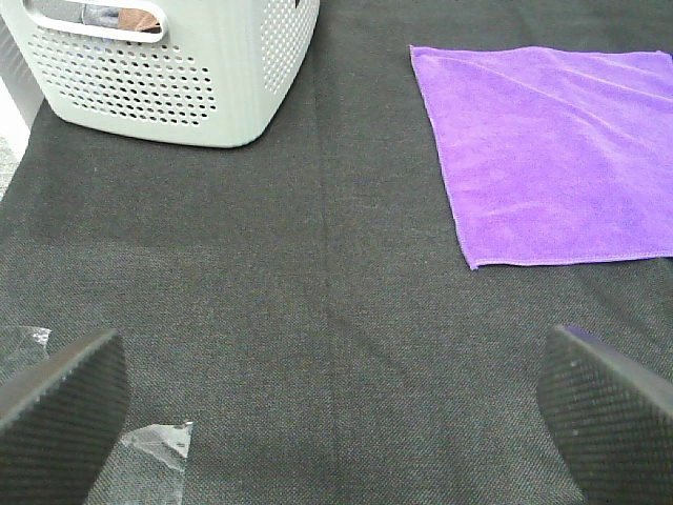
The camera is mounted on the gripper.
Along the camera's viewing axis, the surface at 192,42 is 17 inches out.
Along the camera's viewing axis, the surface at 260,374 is 15 inches out.
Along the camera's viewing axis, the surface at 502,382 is 15 inches out.
